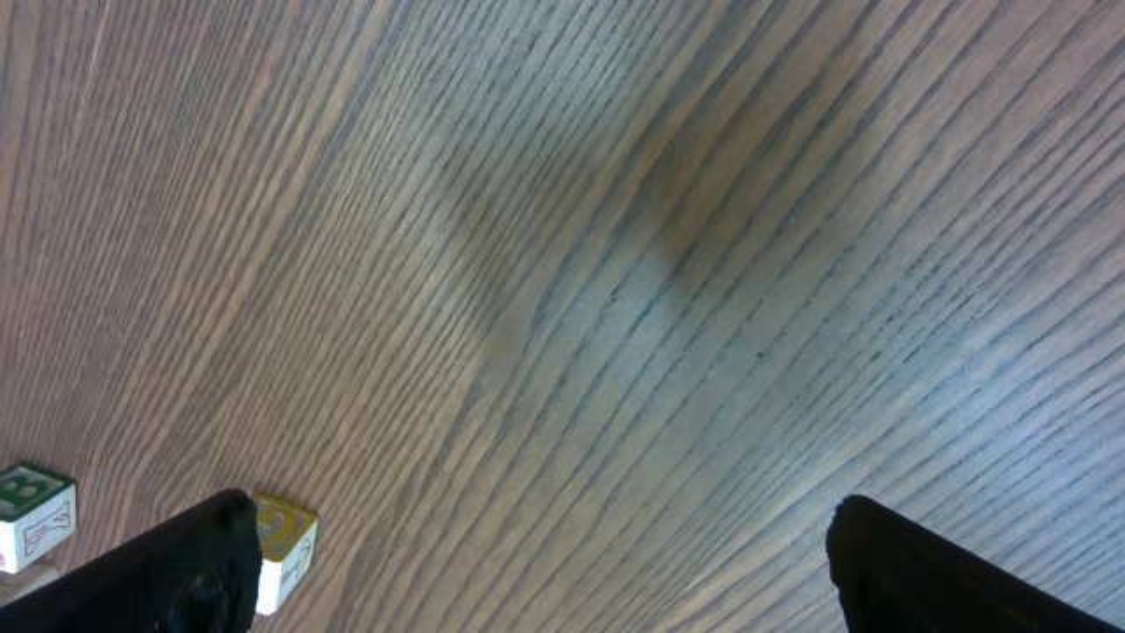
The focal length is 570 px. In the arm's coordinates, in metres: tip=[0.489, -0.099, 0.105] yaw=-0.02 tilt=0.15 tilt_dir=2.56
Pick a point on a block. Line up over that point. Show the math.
Block: pixel (37, 491)
Where the gripper would land: (600, 308)
Offset right in the picture ≈ -0.255 m
Offset up in the picture ≈ -0.100 m
Picture right, in the arm's axes = (cos(yaw), sin(yaw)) = (cos(-0.02), sin(-0.02)) = (1.000, -0.020)
Picture up, in the arm's axes = (-sin(yaw), cos(yaw)) = (0.020, 1.000)
Move = offset right × picture right + offset up × picture up = -0.255 × (1.000, -0.020) + (-0.100) × (0.020, 1.000) = (-0.257, -0.095) m
Target = tip + move = (0.489, -0.099) + (-0.257, -0.095) = (0.232, -0.194) m
Distance to move = √((-0.257)² + (-0.095)²) = 0.274 m
Lined up before moving (within 0.02 m)? 0.274 ≥ 0.02, so no
